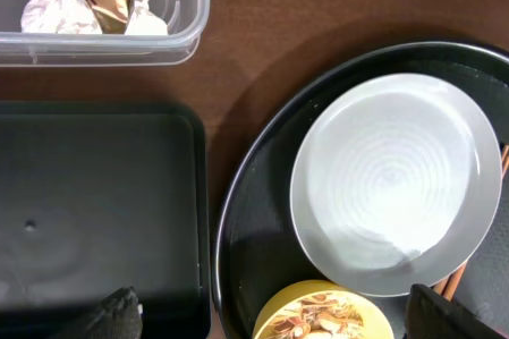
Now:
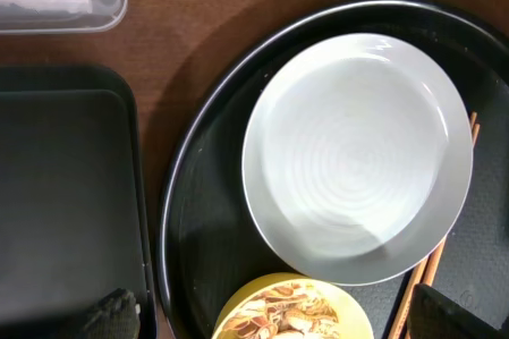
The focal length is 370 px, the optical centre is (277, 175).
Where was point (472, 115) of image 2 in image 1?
[504, 147]
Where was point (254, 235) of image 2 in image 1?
[295, 245]
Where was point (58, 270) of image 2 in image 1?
[129, 265]
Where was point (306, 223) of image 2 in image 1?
[341, 238]
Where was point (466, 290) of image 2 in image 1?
[483, 306]
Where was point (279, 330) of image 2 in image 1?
[311, 329]
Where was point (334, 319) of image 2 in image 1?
[360, 323]
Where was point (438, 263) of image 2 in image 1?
[459, 281]
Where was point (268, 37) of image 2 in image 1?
[321, 74]
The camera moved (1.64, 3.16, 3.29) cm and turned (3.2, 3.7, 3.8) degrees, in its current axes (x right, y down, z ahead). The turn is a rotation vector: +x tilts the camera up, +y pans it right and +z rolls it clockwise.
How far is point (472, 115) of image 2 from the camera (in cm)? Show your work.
In image 1: (504, 147)
Lens distortion: small
Without the rotation = (504, 147) rotated by (-3.2, -3.7, -3.8) degrees = (470, 155)
Parallax in y = 155 − 115 = 40 px
Pixels from centre = 155 − 175 = -20 px
Depth = (focal length × move down − pixels from centre × move ahead) ÷ parallax = (370 × 3.16 − (-20) × 3.29) ÷ 40 = (1169.2 − (-65.8)) ÷ 40 = 1235 ÷ 40 = 30.9 cm
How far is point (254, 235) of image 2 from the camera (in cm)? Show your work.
In image 1: (295, 245)
Lens distortion: small
Without the rotation = (295, 245) rotated by (-3.2, -3.7, -3.8) degrees = (277, 266)
Parallax in y = 266 − 235 = 31 px
Pixels from centre = 266 − 175 = 91 px
Depth = (focal length × move down − pixels from centre × move ahead) ÷ parallax = (370 × 3.16 − 91 × 3.29) ÷ 31 = (1169.2 − 299.39) ÷ 31 = 869.81 ÷ 31 = 28.1 cm
